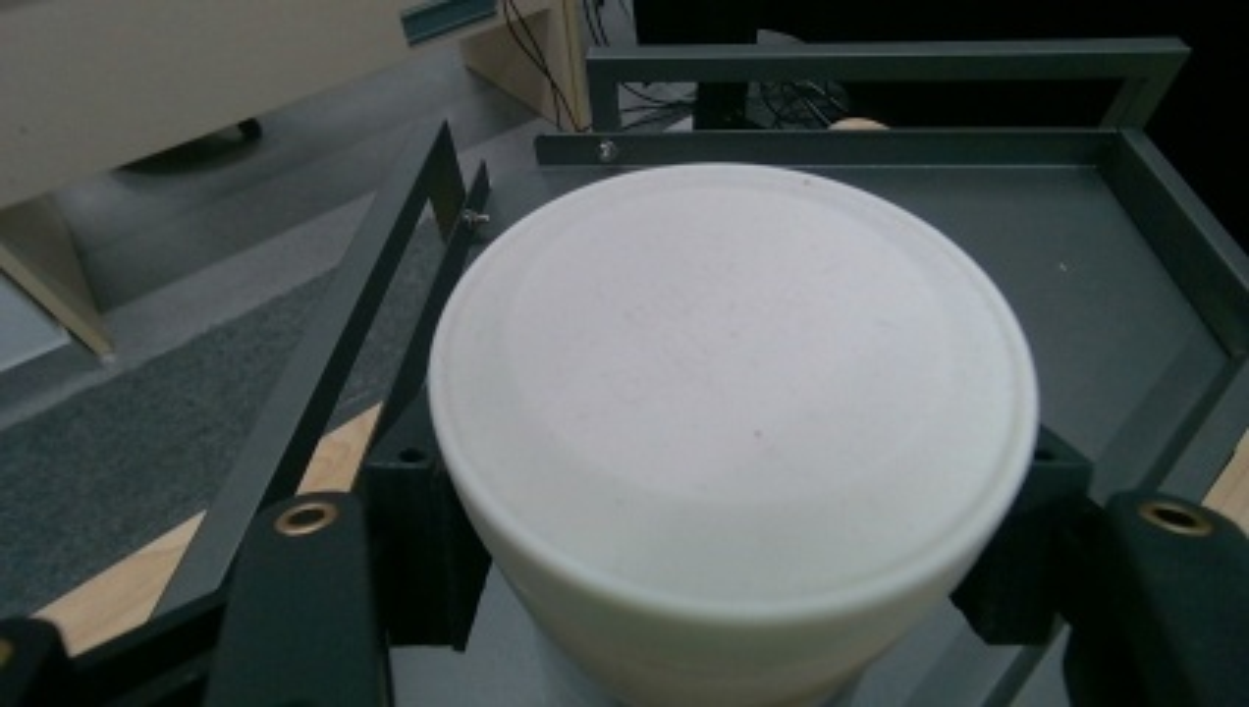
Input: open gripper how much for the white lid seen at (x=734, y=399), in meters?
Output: That'd be about 0.060 meters.
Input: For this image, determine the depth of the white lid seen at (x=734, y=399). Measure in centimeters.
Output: The camera is 6.3 centimeters from the white lid seen at (x=734, y=399).
